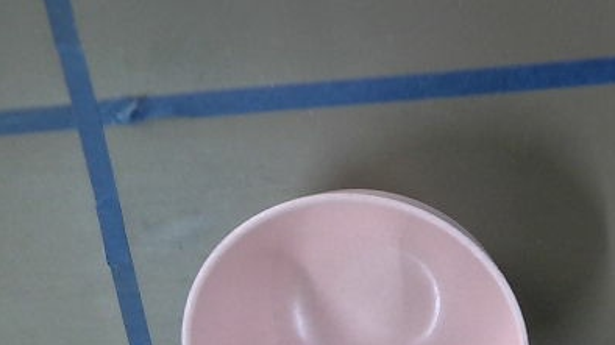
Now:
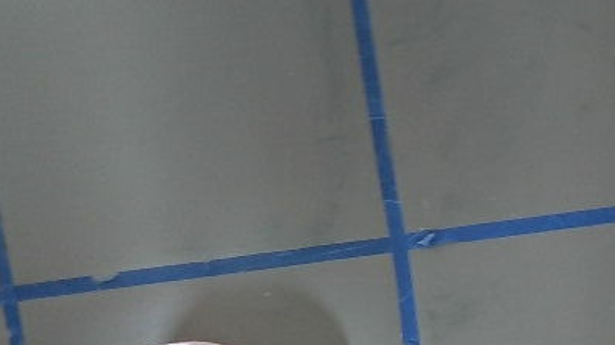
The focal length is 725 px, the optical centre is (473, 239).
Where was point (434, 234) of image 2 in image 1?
[138, 104]
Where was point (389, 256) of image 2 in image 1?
[74, 134]
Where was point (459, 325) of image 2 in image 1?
[189, 243]
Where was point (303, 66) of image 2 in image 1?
out of view
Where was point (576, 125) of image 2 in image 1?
out of view
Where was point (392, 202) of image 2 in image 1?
[69, 46]
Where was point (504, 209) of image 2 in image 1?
[248, 68]
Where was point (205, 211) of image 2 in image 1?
out of view
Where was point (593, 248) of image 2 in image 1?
[391, 139]
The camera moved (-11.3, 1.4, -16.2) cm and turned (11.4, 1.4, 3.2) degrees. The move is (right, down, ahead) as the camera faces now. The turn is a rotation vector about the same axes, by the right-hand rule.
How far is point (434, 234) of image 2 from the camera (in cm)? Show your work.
In image 1: (138, 104)
Lens distortion: small
With the camera's turn undone = (138, 104) rotated by (-11.4, -1.4, -3.2) degrees = (118, 268)
Parallax in x = 118 - 434 = -316 px
Pixels from centre = 118 - 473 = -355 px
Depth = (focal length · move right - pixels from centre · move ahead) / parallax = (725 · (-11.3) - (-355) · (-16.2)) / (-316) = (-8192.5 - 5751) / (-316) = -13943.5 / (-316) = 44.1 cm
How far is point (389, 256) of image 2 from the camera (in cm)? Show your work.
In image 1: (74, 134)
Lens distortion: small
With the camera's turn undone = (74, 134) rotated by (-11.4, -1.4, -3.2) degrees = (52, 302)
Parallax in x = 52 - 389 = -337 px
Pixels from centre = 52 - 473 = -421 px
Depth = (focal length · move right - pixels from centre · move ahead) / parallax = (725 · (-11.3) - (-421) · (-16.2)) / (-337) = (-8192.5 - 6820.2) / (-337) = -15012.7 / (-337) = 44.5 cm
